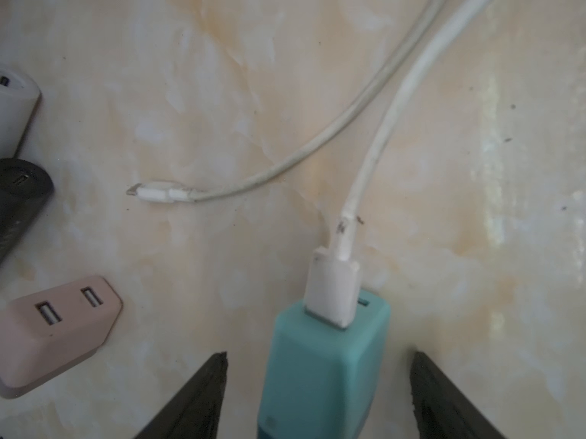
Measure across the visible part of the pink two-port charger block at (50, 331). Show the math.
Actual size ≈ 4.1 cm
Opposite edges: (29, 294), (70, 366)
Size in pixels = √((70 - 29)² + (366 - 294)²) = 83 px
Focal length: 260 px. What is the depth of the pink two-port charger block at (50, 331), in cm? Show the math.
Distance = focal length × actual size / size in pixels = 260 × 4.1 / 83 = 12.8 cm
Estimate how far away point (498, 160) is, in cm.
8.1
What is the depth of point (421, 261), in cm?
9.2
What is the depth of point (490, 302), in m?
0.088
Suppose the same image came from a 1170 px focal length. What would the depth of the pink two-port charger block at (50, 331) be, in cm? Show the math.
Distance = focal length × actual size / size in pixels = 1170 × 4.1 / 83 = 57.8 cm
